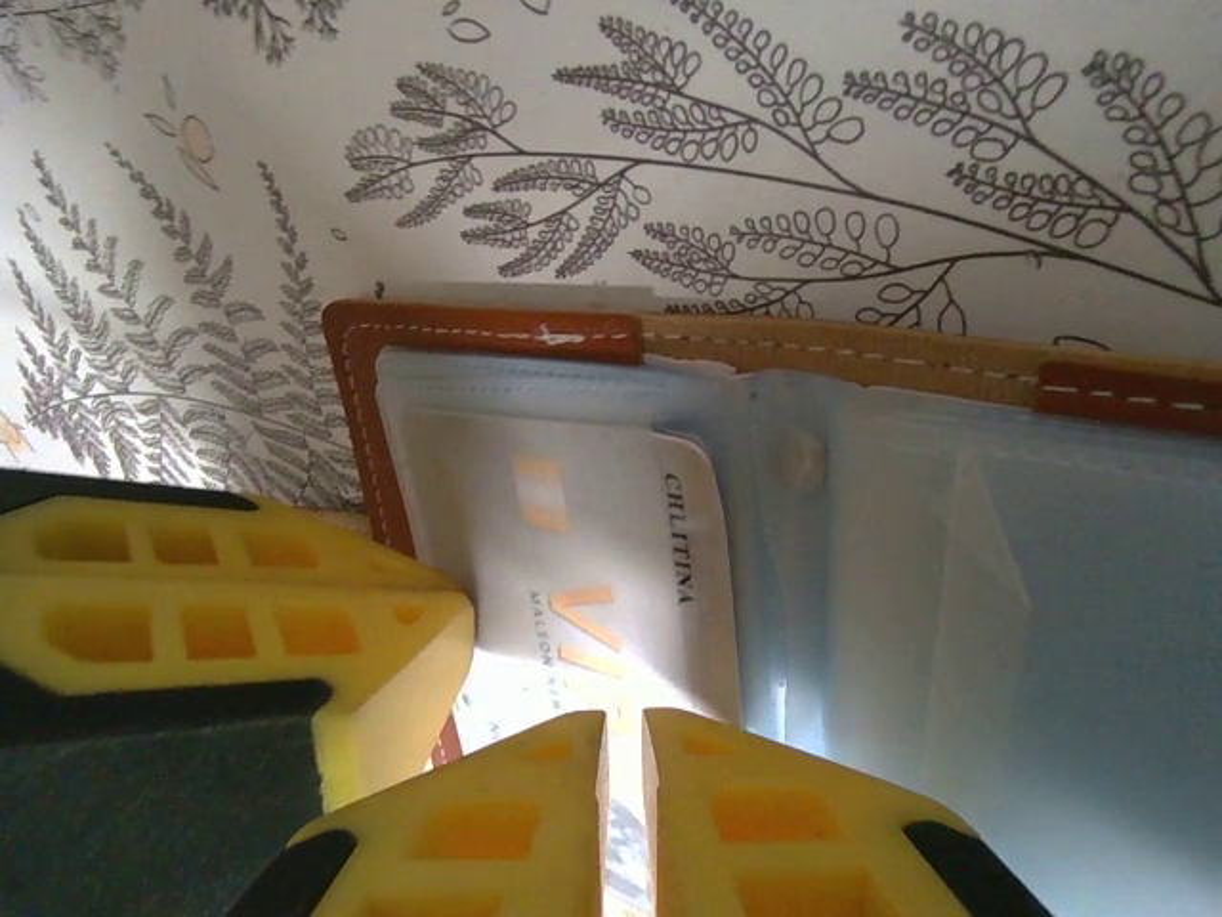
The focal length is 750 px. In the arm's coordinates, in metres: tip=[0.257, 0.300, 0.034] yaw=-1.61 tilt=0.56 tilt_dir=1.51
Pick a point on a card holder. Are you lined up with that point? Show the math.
Card holder: at (978, 587)
Where the gripper would land: (679, 674)
Error right in the picture: about 0.034 m
Error up in the picture: about 0.025 m
Picture right, in the arm's axes = (cos(yaw), sin(yaw)) = (cos(-1.61), sin(-1.61)) = (-0.039, -0.999)
Picture up, in the arm's axes = (-sin(yaw), cos(yaw)) = (0.999, -0.039)
Move = error right * picture right + error up * picture up = 0.034 * (-0.039, -0.999) + 0.025 * (0.999, -0.039) = (0.024, -0.035) m
Target = tip + move = (0.257, 0.300) + (0.024, -0.035) = (0.281, 0.265) m
Length of the move = sqrt(0.024^2 + (-0.035)^2) = 0.042 m
Lined up (within 0.02 m)? 0.042 >= 0.02, so no
